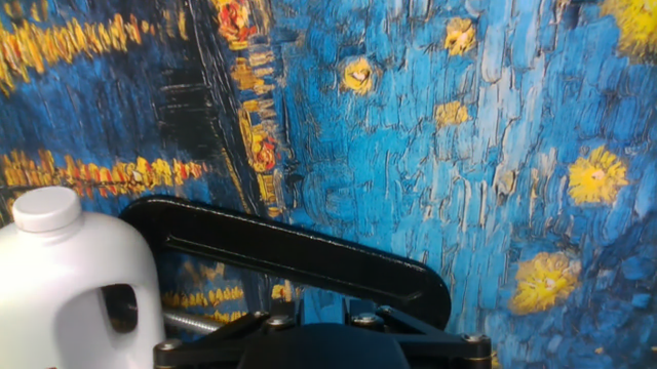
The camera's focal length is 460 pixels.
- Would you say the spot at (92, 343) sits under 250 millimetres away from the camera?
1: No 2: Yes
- 1
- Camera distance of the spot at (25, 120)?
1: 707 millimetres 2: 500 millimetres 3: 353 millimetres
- 3
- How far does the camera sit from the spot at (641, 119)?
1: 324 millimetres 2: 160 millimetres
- 1
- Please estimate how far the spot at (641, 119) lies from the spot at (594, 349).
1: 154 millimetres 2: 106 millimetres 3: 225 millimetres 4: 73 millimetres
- 3
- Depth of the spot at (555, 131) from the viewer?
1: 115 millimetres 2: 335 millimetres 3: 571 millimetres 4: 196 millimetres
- 2
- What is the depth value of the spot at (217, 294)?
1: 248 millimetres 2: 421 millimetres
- 2
